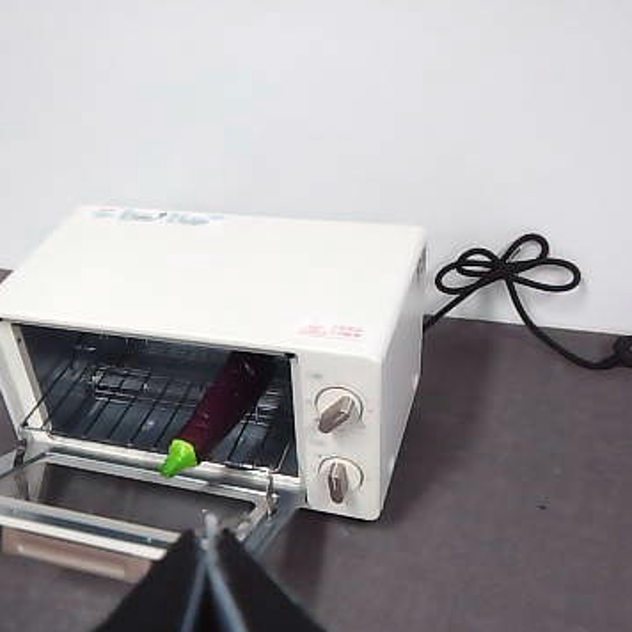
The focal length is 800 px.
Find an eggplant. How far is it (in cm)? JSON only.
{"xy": [244, 377], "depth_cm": 69.2}
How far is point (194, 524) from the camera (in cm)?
74.0
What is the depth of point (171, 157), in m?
0.977
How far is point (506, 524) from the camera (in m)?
0.707
